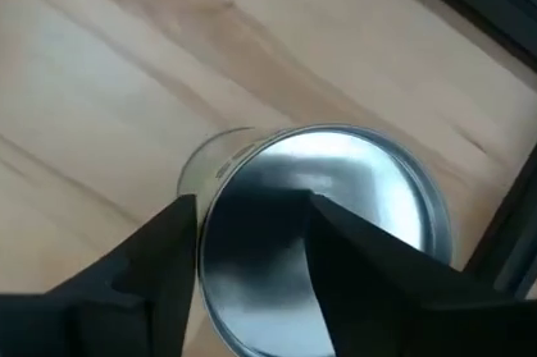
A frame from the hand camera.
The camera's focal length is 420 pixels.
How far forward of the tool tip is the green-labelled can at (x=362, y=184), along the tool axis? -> approximately 0.6 cm
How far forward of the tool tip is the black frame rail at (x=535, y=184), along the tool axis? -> approximately 9.9 cm
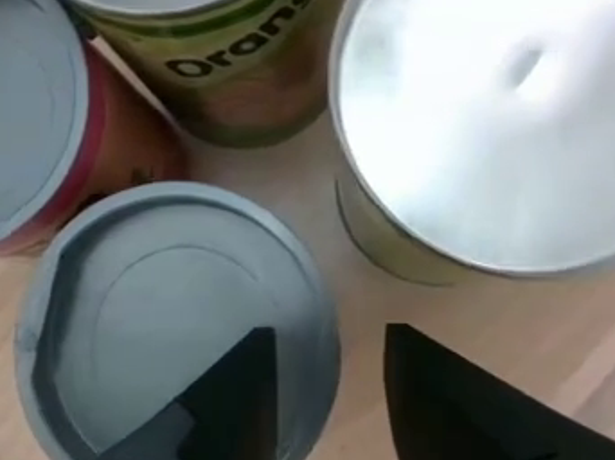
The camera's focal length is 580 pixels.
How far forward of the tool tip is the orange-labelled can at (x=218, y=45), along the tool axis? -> approximately 2.9 cm
